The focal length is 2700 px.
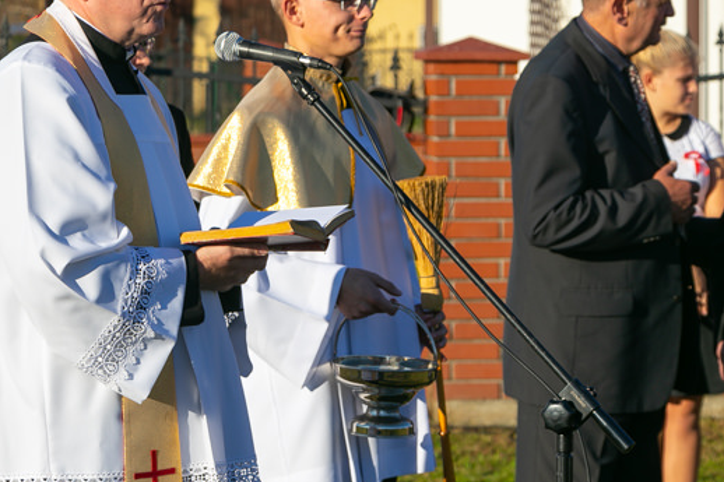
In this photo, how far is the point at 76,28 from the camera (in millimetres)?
5393

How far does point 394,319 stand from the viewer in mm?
7221

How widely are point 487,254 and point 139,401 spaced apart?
32.9 ft

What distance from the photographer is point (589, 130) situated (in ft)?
25.0

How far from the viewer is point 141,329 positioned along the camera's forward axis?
5057mm

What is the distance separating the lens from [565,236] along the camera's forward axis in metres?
7.39

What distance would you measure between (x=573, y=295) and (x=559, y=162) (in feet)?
1.42

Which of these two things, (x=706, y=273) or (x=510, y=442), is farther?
(x=510, y=442)

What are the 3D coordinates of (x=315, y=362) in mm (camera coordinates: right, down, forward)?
(-115, 299, 6635)

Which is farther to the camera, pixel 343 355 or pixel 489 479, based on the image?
pixel 489 479

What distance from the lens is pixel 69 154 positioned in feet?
16.5

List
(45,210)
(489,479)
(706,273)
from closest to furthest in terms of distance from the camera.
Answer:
(45,210) < (706,273) < (489,479)

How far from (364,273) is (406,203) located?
3.44 ft

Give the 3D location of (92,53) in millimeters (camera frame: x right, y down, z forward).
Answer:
(-536, -374, 5409)

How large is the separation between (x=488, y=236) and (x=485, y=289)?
31.8 ft

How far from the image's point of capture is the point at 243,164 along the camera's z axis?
6820mm

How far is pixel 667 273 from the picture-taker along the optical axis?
25.4 feet

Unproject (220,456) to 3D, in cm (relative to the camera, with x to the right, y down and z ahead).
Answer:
(-28, 43, 535)

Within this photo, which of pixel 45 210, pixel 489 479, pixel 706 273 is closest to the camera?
pixel 45 210

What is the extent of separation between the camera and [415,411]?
23.9 feet

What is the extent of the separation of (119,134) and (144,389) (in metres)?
0.56

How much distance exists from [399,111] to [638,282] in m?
5.92
